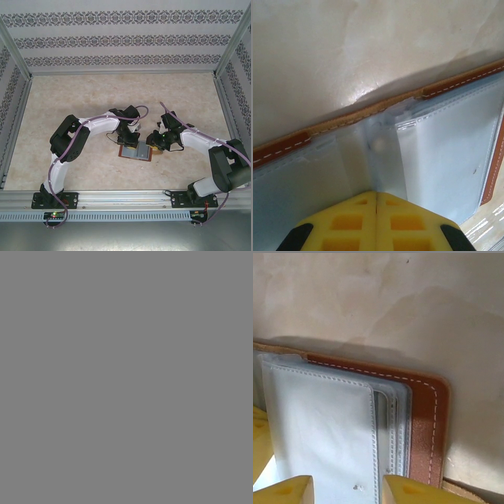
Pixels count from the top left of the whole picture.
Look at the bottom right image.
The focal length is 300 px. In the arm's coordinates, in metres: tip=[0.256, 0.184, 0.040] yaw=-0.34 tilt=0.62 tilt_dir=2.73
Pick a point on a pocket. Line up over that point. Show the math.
Pocket: pixel (324, 449)
Spot straight below the gripper: (382, 453)
Offset right in the picture ~ -0.027 m
Offset up in the picture ~ -0.008 m
Picture right, in the arm's axes = (cos(yaw), sin(yaw)) = (cos(-0.34), sin(-0.34)) = (0.943, -0.333)
Picture up, in the arm's axes = (-sin(yaw), cos(yaw)) = (0.333, 0.943)
Move = offset right * picture right + offset up * picture up = -0.027 * (0.943, -0.333) + (-0.008) * (0.333, 0.943) = (-0.028, 0.001) m
New position = tip + move = (0.256, 0.184) + (-0.028, 0.001) = (0.228, 0.185) m
Distance to move = sqrt((-0.028)**2 + 0.001**2) = 0.028 m
Lined up before the move (within 0.02 m)? 0.028 >= 0.02, so no
